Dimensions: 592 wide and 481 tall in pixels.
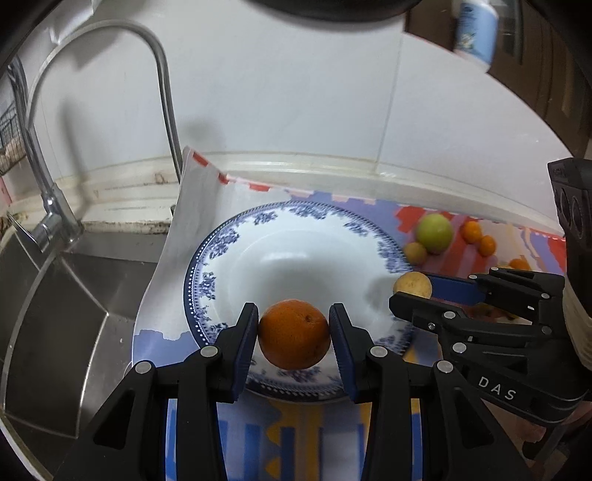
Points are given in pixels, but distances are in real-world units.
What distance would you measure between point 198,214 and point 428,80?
12.24 inches

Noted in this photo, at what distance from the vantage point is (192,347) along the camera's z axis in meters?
0.167

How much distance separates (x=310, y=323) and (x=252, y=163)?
23.3 centimetres

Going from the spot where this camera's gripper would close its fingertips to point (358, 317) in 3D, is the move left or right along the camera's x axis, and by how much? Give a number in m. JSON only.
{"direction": "right", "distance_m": 0.056}

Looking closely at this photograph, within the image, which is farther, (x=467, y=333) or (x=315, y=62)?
(x=315, y=62)

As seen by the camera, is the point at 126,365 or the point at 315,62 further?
the point at 126,365

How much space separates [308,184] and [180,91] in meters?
0.209

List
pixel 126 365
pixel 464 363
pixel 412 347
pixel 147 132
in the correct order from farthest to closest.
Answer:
pixel 126 365 → pixel 147 132 → pixel 412 347 → pixel 464 363

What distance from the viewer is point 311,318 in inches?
4.40

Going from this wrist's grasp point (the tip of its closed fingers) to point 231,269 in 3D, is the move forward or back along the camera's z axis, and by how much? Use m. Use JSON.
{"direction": "forward", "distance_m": 0.078}

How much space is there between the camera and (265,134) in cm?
25.2

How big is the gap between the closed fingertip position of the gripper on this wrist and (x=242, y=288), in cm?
8.0

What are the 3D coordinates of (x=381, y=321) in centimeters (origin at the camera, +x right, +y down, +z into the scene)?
(7.5, 6.0, 17.7)

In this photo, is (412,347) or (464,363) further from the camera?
(412,347)

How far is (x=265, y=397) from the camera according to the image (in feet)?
0.414

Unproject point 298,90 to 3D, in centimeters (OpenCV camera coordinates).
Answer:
(0.6, -18.2, 21.0)

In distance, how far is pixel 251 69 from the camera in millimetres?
190

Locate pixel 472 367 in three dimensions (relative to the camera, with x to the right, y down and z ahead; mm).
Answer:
(71, 46, 60)

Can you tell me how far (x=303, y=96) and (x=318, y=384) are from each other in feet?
0.918

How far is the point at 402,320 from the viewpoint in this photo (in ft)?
0.565

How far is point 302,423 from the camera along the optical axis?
0.124m

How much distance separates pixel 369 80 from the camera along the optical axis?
0.193 m

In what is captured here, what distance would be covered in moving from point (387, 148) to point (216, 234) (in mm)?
237

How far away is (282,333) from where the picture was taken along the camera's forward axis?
0.102 m

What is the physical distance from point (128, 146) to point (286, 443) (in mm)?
398

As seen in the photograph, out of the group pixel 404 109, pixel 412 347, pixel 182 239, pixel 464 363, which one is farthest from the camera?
pixel 404 109

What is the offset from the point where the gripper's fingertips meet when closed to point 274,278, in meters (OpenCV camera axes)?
(-0.017, -0.010, 0.078)
